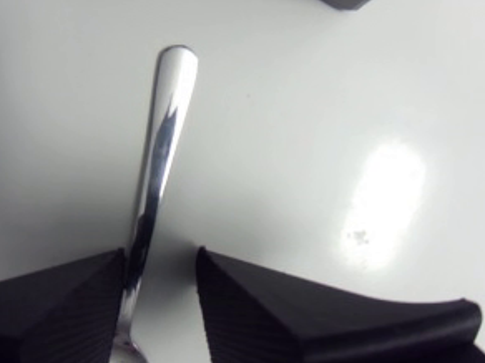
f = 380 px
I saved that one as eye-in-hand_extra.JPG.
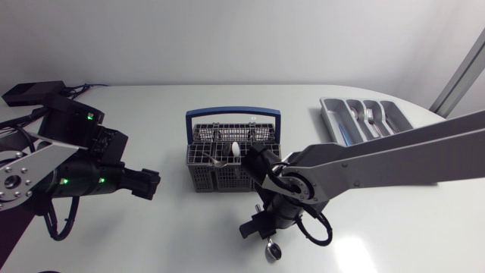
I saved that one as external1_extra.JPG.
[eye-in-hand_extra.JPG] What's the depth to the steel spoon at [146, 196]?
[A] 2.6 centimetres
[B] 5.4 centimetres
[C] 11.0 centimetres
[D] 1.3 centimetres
C
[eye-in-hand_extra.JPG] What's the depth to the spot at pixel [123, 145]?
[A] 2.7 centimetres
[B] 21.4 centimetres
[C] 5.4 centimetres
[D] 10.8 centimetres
D
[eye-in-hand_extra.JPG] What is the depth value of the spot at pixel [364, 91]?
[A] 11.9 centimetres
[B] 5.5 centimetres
A
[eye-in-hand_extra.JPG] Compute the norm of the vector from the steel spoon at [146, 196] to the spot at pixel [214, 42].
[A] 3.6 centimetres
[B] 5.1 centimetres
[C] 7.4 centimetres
B
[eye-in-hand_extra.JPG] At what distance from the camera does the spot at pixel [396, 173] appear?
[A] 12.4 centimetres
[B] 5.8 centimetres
A
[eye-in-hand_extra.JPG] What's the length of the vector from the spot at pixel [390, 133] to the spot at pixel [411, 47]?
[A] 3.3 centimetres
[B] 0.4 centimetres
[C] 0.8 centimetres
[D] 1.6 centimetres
A
